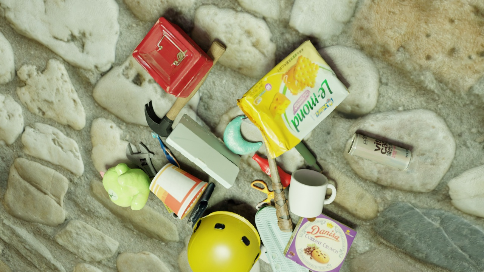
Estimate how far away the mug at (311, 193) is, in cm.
88.9
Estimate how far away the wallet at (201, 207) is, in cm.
99.2
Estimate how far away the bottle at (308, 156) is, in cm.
88.7
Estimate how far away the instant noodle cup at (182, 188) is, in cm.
97.8
